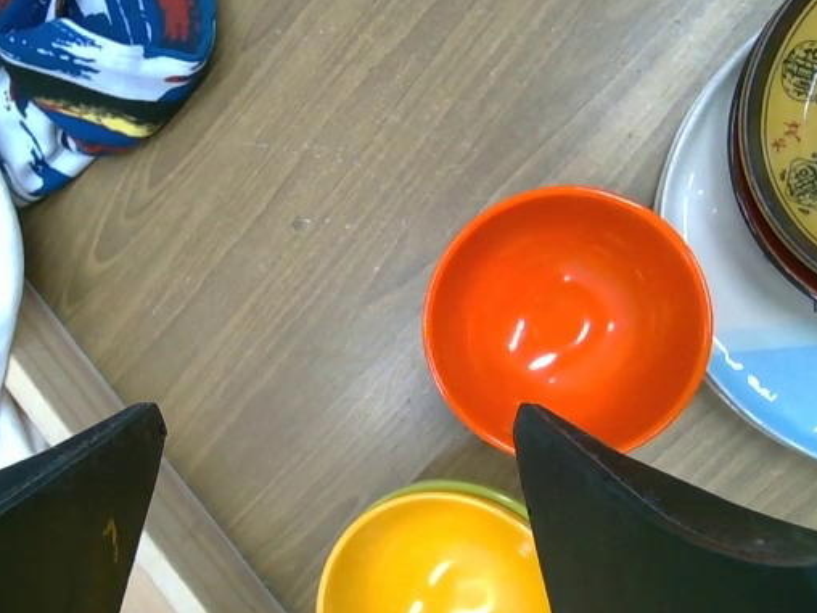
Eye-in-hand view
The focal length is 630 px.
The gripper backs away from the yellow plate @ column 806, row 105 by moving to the left.
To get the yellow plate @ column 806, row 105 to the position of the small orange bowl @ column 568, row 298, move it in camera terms 0.083 m left, 0.073 m down and 0.033 m forward.
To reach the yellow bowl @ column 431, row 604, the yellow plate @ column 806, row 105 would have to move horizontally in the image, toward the left.
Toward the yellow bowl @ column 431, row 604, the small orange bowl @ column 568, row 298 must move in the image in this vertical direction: down.
